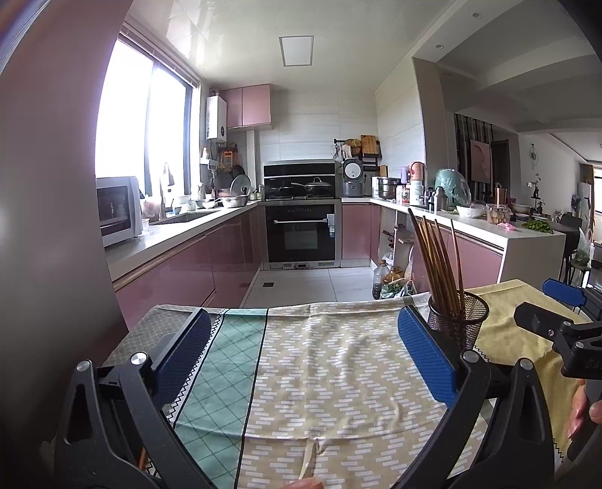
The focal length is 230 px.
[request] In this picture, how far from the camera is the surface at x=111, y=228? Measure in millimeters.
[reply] 627 millimeters.
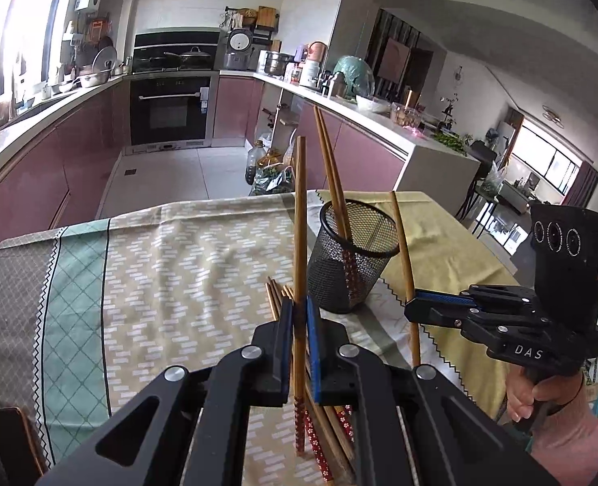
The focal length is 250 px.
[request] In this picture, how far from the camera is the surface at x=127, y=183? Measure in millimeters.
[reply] 1559 millimeters.
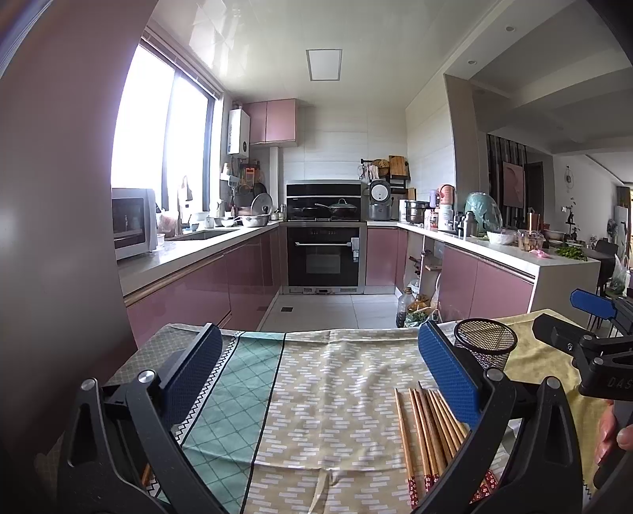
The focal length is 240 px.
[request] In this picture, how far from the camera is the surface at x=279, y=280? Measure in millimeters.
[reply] 2607 millimeters.
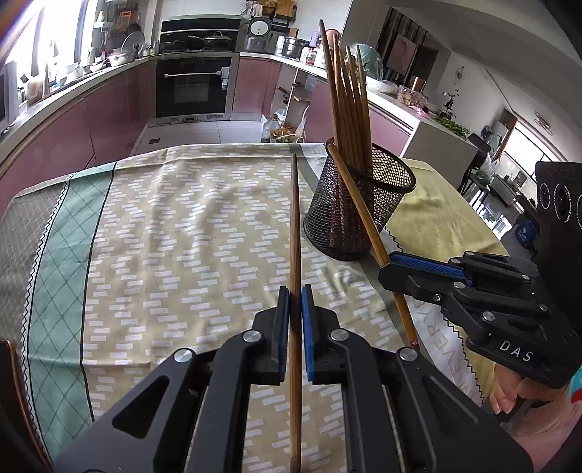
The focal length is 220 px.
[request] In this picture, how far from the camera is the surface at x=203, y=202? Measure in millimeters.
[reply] 234 millimeters.
